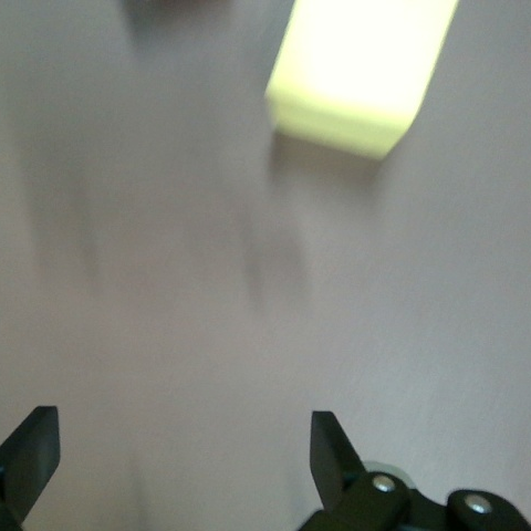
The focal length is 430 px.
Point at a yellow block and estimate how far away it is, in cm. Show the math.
Pixel: (353, 71)
Edges: (284, 39), (427, 85)
Size in pixels = √((427 − 284)² + (85 − 39)²) = 150 px
Physical size ≈ 6.3 cm
Distance = focal length × physical size ÷ size in pixels = 430 × 6.3 ÷ 150 = 18.1 cm
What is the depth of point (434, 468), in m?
0.24
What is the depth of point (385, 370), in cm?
23.8
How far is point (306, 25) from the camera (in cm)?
18.2
